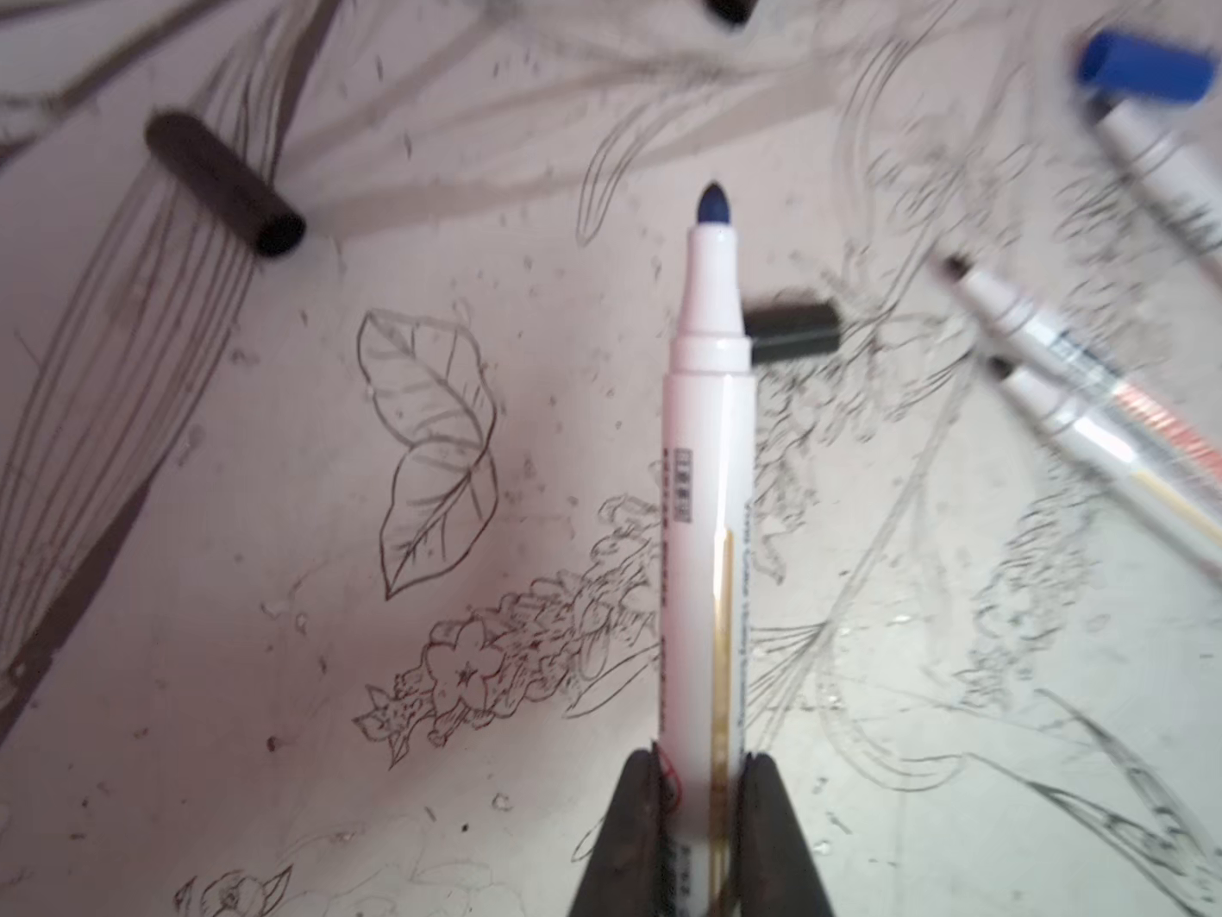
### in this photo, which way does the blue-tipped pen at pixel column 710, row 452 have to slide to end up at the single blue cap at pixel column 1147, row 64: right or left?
right

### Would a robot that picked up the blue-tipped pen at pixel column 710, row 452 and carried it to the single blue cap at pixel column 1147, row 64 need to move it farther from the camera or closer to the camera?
farther

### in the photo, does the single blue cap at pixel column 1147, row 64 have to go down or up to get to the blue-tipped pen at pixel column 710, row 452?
down

